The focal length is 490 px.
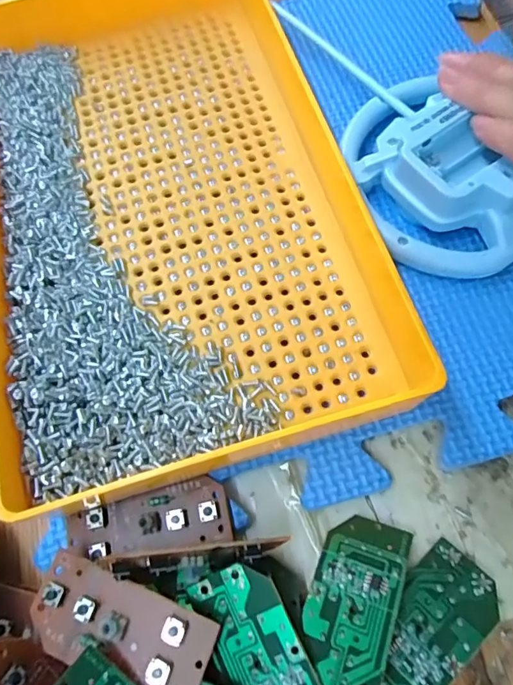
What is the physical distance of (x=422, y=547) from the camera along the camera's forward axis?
183mm

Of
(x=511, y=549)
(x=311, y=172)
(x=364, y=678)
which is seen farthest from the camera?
(x=311, y=172)

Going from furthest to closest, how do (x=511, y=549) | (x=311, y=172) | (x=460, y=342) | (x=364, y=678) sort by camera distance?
1. (x=311, y=172)
2. (x=460, y=342)
3. (x=511, y=549)
4. (x=364, y=678)

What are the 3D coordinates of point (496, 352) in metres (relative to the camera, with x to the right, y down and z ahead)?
(0.095, 0.004, 0.202)

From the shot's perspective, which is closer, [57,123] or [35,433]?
[35,433]

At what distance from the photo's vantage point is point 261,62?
0.251 m

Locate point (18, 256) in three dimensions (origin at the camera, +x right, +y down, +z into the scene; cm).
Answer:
(-10.0, -3.6, 20.2)

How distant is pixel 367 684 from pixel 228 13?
303 mm

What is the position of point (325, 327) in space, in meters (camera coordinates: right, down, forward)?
(0.027, -0.006, 0.196)

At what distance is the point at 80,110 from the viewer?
0.797 ft

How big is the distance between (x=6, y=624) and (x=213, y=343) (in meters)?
0.121

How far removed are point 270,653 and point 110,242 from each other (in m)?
0.169

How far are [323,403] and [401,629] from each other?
0.259ft

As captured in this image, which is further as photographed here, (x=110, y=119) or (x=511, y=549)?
(x=110, y=119)

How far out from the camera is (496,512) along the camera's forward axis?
0.616 feet

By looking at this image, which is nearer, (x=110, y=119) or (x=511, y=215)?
(x=511, y=215)

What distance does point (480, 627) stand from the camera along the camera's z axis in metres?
0.163

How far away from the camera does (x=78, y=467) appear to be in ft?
0.559

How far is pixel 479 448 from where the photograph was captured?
0.188 meters

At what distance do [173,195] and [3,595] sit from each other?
172 mm

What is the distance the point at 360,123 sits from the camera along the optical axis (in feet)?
0.769

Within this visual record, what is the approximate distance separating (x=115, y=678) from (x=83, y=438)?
74mm

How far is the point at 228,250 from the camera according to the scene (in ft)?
0.691
